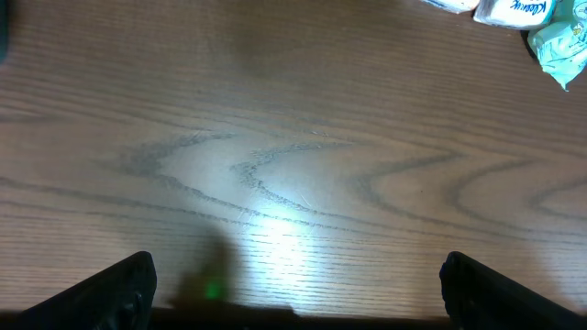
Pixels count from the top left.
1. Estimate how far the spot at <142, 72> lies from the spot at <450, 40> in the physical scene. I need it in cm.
About 26.7 cm.
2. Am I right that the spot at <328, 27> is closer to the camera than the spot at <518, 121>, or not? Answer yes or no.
Yes.
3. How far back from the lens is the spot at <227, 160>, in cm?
About 27.4 cm.
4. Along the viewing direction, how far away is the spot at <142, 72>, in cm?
About 24.7 cm.
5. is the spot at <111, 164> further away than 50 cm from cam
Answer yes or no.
No.
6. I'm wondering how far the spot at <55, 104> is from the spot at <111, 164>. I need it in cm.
About 6.5 cm.
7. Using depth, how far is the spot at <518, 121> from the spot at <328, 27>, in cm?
About 20.8 cm.
